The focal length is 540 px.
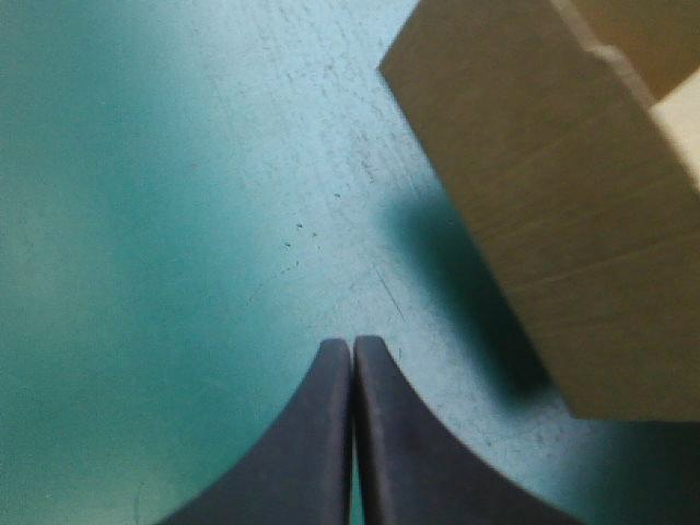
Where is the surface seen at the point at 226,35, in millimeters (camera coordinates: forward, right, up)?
(369, -80, 136)

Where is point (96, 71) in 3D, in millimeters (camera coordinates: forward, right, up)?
(360, -164, 108)

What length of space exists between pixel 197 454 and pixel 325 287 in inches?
4.22

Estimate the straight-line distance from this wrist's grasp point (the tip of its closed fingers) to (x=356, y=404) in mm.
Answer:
21

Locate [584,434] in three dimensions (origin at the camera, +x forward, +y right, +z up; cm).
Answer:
(27.4, 12.0, -10.0)

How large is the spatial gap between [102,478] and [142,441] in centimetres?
2.5

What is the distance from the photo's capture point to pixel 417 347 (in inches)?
11.46

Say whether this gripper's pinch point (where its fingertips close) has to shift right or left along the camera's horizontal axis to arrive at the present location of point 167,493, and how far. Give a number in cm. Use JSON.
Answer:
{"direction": "left", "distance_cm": 8.9}

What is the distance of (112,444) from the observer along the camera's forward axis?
0.277m

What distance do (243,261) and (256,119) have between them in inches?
3.75

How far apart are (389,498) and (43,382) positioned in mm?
285

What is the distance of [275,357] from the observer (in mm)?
291

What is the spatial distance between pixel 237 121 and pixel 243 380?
0.160 metres

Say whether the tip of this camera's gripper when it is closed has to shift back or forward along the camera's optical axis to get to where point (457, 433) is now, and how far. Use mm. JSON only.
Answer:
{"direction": "forward", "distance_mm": 155}

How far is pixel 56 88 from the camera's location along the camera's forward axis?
14.03 inches

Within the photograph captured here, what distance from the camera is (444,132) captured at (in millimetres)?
233

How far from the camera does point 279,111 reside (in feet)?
1.137

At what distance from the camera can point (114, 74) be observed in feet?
1.177

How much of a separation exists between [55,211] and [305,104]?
0.165 m

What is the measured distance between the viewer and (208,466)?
0.894 ft

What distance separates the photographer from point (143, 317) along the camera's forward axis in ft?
0.986

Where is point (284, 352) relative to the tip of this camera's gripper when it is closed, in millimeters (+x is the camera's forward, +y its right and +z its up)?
(172, -34, -32)
